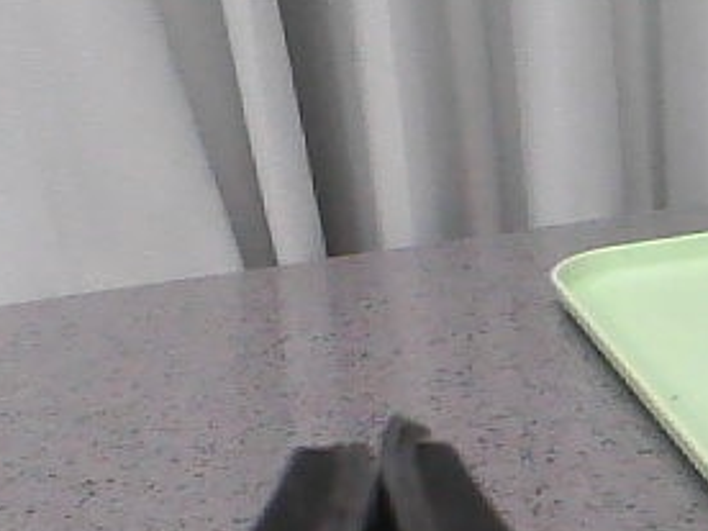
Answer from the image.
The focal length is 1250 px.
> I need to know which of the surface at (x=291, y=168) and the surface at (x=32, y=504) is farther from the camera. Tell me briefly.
It's the surface at (x=291, y=168).
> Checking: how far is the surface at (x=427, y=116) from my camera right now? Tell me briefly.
Looks like 66.6 centimetres.
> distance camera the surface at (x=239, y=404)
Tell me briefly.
48.2 centimetres or so.
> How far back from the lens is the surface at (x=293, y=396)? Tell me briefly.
Its depth is about 48.3 centimetres.
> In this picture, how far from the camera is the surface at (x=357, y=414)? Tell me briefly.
Depth: 45.8 centimetres.
